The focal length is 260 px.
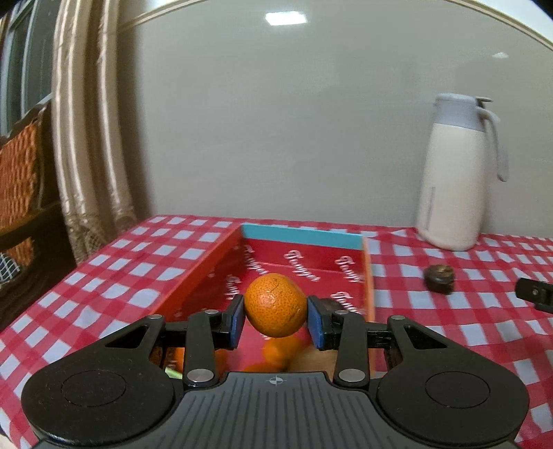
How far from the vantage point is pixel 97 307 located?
264mm

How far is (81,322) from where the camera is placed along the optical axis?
0.770ft

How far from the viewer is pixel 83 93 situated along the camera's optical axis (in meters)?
0.405

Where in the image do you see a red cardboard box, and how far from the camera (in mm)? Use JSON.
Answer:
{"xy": [304, 263], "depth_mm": 345}

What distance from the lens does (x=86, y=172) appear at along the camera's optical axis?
1.560 feet

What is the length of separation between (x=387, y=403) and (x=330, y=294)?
0.830 ft

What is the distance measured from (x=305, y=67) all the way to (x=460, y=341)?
1.696 feet

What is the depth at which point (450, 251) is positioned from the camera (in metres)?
0.373

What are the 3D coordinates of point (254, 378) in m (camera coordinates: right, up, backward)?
(-0.006, -0.037, -0.061)

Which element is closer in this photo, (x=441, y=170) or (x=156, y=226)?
(x=441, y=170)

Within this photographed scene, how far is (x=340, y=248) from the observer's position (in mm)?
324

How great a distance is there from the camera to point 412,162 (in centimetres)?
45.7

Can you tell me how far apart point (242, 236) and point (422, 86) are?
45.3 centimetres

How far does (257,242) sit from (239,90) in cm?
34.1

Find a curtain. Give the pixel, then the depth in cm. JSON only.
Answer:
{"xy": [90, 137], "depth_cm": 46.5}

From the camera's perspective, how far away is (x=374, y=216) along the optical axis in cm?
52.3

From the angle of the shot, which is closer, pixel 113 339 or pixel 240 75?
pixel 113 339

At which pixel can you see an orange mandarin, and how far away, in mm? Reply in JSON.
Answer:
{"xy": [275, 304], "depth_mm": 129}

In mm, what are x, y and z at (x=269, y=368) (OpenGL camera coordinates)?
(-6, -104, -188)

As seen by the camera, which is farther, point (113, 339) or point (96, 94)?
point (96, 94)
